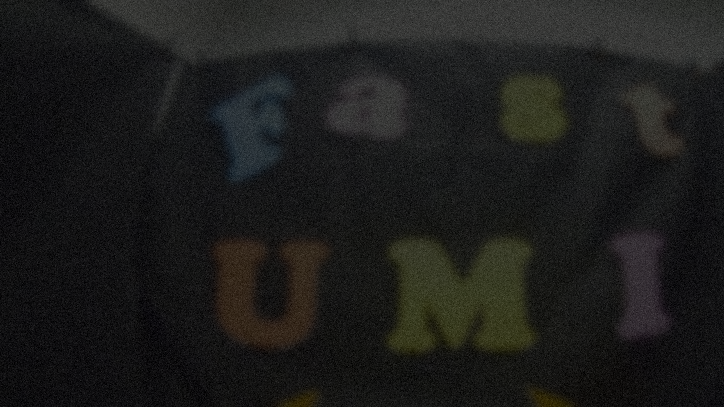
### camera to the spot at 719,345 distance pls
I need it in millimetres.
584

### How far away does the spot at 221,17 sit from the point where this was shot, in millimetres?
1933

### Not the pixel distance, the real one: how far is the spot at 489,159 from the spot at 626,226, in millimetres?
401

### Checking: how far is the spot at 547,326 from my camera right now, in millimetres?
744

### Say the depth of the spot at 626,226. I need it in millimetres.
780

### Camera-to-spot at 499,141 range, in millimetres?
935

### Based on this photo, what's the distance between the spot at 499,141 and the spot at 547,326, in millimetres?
541

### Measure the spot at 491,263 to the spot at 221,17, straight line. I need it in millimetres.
2172

